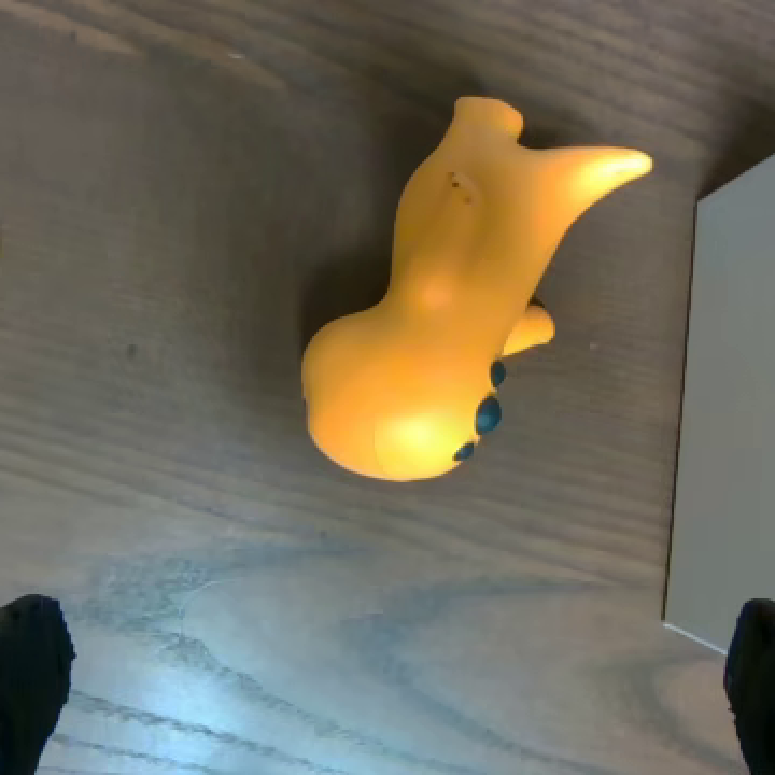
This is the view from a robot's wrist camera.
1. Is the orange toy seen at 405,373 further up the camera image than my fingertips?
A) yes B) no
A
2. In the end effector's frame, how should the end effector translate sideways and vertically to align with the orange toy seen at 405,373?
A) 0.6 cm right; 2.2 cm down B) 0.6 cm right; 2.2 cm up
A
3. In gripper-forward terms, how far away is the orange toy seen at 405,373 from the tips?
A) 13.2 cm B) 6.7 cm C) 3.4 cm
A
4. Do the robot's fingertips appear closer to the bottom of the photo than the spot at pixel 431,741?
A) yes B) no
B
